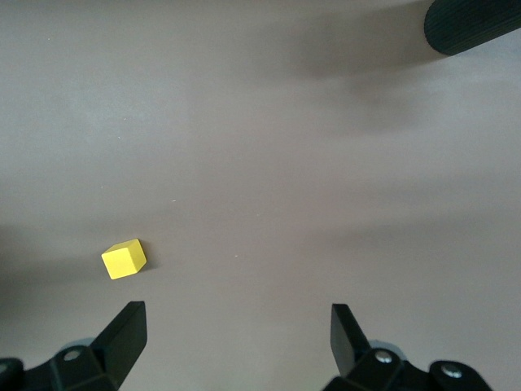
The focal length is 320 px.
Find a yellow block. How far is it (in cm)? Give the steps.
Location: (124, 259)
Edges: (119, 244), (130, 274)
Span in pixels = sqrt((130 - 119)^2 + (274 - 244)^2) = 32 px
True span: about 5.8 cm
Distance = focal length * true span / span in pixels = 320 * 5.8 / 32 = 58.0 cm
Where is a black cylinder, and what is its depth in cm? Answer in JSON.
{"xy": [472, 24], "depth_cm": 40.1}
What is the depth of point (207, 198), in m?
0.566
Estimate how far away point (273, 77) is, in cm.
52.6
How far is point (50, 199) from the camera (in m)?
0.568
